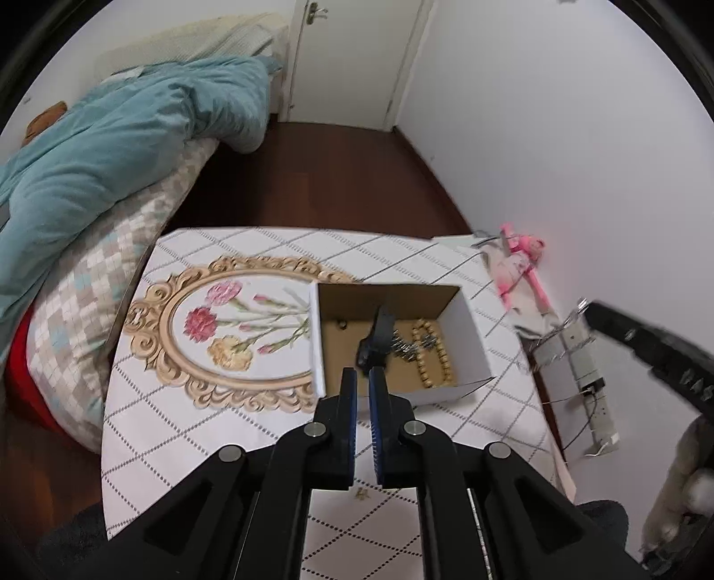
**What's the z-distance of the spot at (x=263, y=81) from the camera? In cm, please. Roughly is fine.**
approx. 96 cm

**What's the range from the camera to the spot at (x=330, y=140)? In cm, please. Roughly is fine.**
approx. 164 cm

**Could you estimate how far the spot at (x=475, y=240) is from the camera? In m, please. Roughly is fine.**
approx. 0.87 m

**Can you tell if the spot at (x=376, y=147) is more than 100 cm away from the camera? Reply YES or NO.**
YES

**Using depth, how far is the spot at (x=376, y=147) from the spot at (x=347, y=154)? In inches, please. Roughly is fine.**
approx. 12 in

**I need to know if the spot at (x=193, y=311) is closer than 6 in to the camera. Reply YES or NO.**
NO

